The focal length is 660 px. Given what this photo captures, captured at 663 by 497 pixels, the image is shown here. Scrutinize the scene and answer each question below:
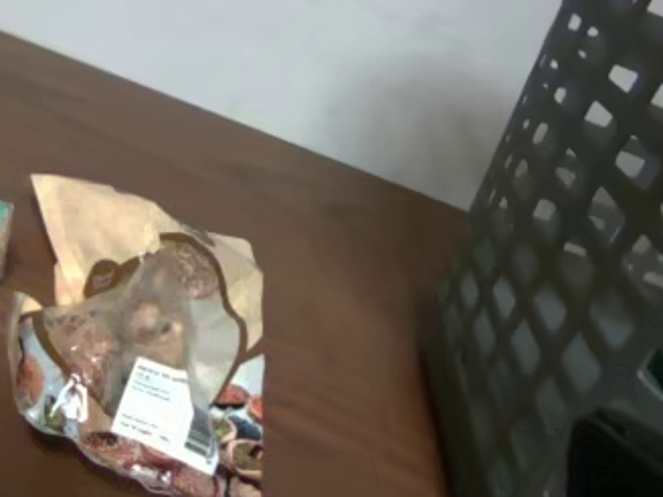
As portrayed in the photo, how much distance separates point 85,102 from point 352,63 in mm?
235

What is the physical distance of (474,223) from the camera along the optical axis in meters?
0.39

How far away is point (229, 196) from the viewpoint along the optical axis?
1.638 ft

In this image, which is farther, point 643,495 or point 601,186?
point 601,186

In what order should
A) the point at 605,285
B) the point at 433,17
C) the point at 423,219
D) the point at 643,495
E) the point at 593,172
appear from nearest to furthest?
the point at 643,495 < the point at 605,285 < the point at 593,172 < the point at 433,17 < the point at 423,219

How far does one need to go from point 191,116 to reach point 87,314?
331 mm

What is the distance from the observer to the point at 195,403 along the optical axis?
296mm

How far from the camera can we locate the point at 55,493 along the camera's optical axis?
25.4cm

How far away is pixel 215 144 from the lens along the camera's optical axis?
0.56 meters

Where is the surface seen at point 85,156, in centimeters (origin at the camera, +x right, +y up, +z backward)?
(-18.1, 6.8, -46.2)

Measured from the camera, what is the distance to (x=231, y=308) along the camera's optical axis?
0.38 meters

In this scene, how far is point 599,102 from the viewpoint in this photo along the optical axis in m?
0.28

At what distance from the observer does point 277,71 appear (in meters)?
0.59

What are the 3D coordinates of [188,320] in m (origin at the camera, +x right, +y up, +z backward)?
(-0.075, -0.037, -0.338)

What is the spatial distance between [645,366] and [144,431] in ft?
0.62

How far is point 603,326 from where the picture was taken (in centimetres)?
25.2

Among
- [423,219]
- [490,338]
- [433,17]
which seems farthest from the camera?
[423,219]

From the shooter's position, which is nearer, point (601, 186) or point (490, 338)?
point (601, 186)

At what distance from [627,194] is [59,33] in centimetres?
51.5

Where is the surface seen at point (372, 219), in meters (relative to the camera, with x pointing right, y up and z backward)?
(0.033, 0.025, -0.563)

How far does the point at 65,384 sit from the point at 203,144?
328mm

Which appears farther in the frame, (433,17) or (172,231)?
(433,17)

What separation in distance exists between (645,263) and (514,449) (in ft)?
0.33
